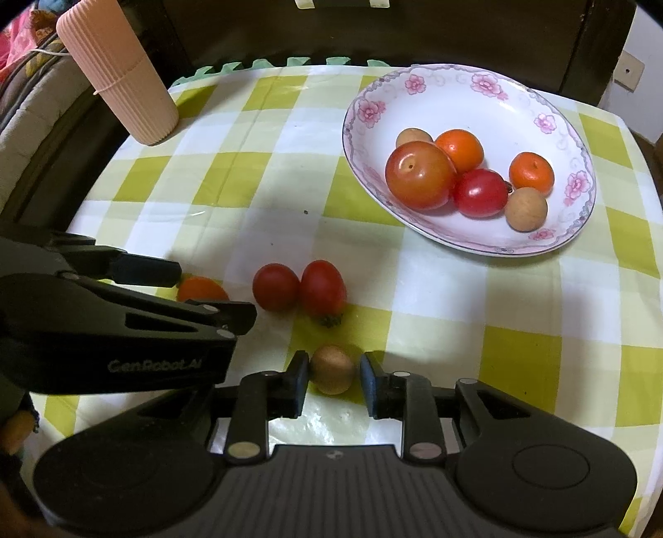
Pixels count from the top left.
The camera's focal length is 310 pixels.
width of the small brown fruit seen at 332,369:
2.2 centimeters
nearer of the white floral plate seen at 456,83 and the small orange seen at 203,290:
the small orange
